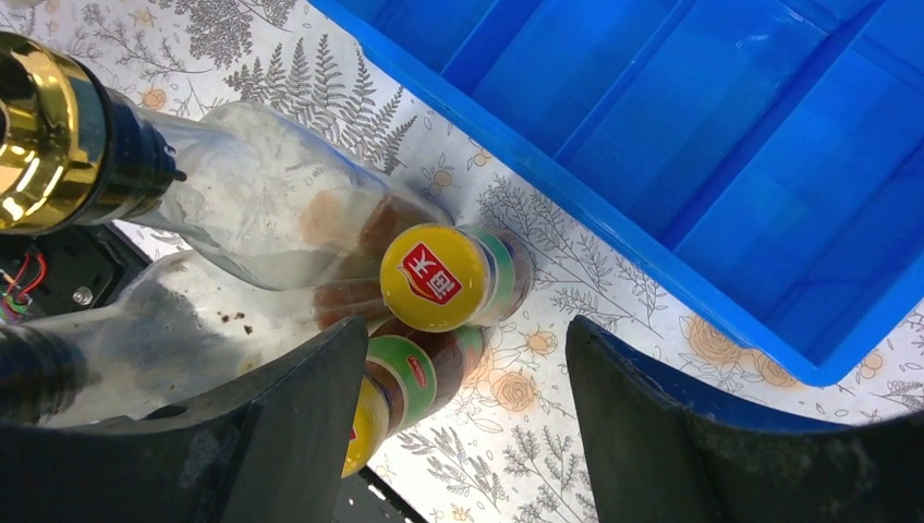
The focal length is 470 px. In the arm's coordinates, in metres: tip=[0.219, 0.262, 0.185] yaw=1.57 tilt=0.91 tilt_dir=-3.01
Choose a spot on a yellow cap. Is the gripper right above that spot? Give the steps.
Yellow cap: pixel (434, 264)
Going straight down, the gripper lands at: (463, 324)
Offset right in the image ≈ -0.007 m
Offset up in the image ≈ 0.019 m
Image right, in the arm's axes = (cos(yaw), sin(yaw)) = (cos(1.57), sin(1.57)) = (0.001, 1.000)
Image up, in the arm's axes = (-sin(yaw), cos(yaw)) = (-1.000, 0.001)
Move = offset right × image right + offset up × image up = -0.007 × (0.001, 1.000) + 0.019 × (-1.000, 0.001) = (-0.019, -0.007) m
Goal = tip + move = (0.219, 0.262) + (-0.019, -0.007) = (0.200, 0.255) m
Distance to move = √((-0.019)² + (-0.007)²) = 0.02025 m
Lined up (within 0.02 m)? 0.02025 ≥ 0.02, so no
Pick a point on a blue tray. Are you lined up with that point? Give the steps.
Blue tray: pixel (710, 120)
Going straight down, the gripper lands at: (463, 324)
Offset right in the image ≈ 0.131 m
Offset up in the image ≈ 0.115 m
Image right, in the arm's axes = (cos(yaw), sin(yaw)) = (cos(1.57), sin(1.57)) = (0.001, 1.000)
Image up, in the arm's axes = (-sin(yaw), cos(yaw)) = (-1.000, 0.001)
Move = offset right × image right + offset up × image up = 0.131 × (0.001, 1.000) + 0.115 × (-1.000, 0.001) = (-0.115, 0.131) m
Goal = tip + move = (0.219, 0.262) + (-0.115, 0.131) = (0.104, 0.393) m
Distance to move = √((-0.115)² + 0.131²) = 0.174 m
Lined up (within 0.02 m)? 0.174 ≥ 0.02, so no
